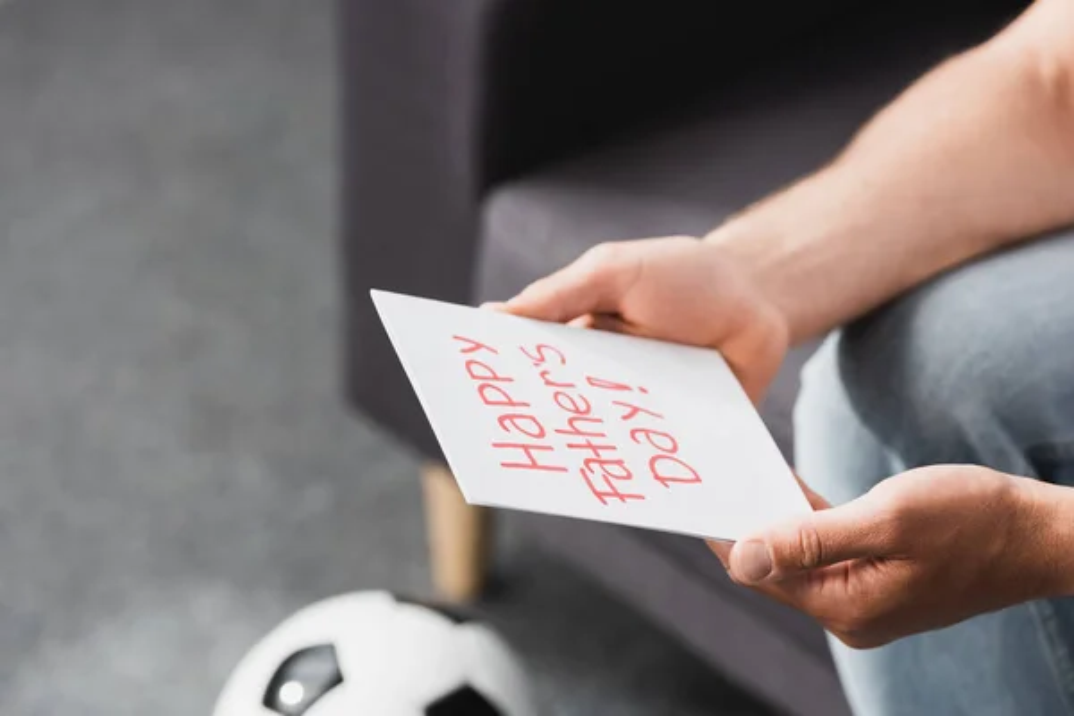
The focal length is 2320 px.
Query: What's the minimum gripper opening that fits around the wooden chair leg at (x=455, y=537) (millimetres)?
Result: ~42 mm
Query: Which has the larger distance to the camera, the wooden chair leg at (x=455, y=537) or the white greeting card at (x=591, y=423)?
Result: the wooden chair leg
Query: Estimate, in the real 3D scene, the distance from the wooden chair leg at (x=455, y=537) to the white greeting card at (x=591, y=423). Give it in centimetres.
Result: ~49.6 cm
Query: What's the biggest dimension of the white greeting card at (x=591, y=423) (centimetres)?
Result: ~21.6 cm
